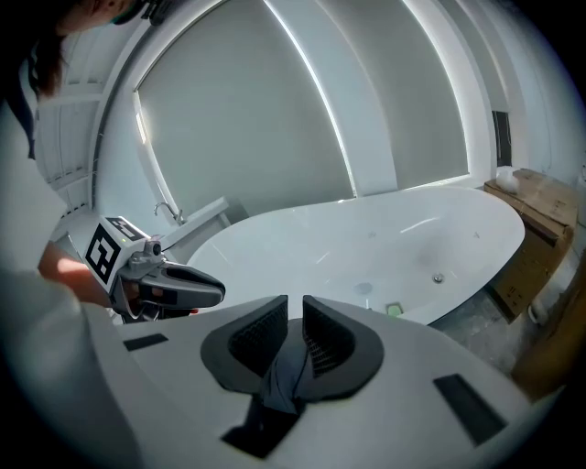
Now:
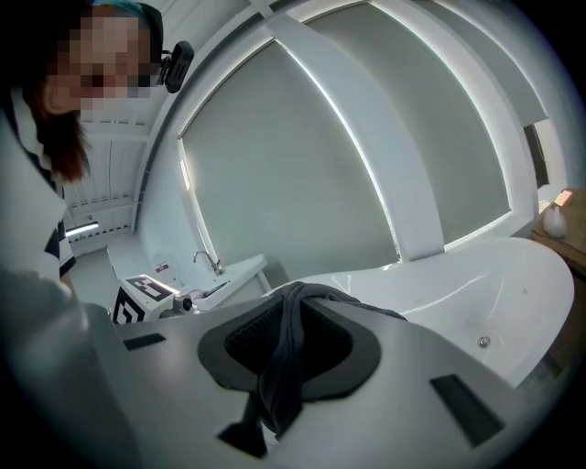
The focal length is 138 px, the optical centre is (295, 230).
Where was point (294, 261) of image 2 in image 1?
[256, 203]
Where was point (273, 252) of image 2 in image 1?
[234, 195]
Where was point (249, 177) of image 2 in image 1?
[209, 119]
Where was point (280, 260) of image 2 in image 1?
[242, 203]
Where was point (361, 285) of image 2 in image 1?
[317, 217]
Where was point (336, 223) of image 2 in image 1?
[296, 162]
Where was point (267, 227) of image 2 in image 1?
[228, 170]
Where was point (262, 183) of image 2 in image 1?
[222, 125]
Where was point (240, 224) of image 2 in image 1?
[200, 171]
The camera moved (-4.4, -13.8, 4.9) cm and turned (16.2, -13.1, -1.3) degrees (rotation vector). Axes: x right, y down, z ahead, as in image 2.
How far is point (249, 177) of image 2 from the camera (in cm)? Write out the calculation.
In image 1: (209, 119)
Lens distortion: too large to triangulate
Depth by eye ~ 96.7 cm
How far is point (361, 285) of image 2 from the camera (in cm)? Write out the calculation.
In image 1: (317, 217)
Lens distortion: too large to triangulate
Depth by eye ~ 62.7 cm
